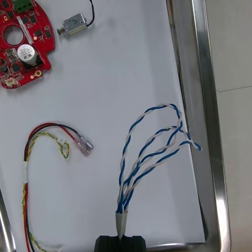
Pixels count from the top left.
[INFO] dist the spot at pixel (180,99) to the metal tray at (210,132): 0.05 m
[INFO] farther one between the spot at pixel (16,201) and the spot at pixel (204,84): the spot at pixel (16,201)
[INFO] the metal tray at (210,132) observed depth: 0.18 m
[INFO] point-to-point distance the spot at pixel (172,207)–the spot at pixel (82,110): 0.14 m
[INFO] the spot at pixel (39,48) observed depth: 0.20 m
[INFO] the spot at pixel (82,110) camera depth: 0.21 m
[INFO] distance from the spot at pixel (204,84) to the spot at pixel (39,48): 0.16 m
